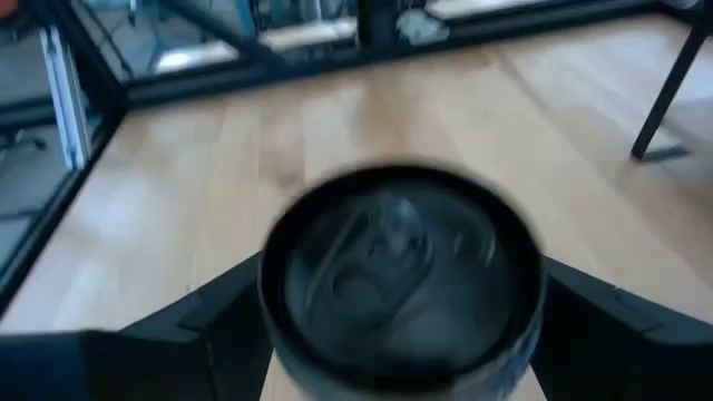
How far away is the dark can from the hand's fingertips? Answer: I estimate 3.2 cm.
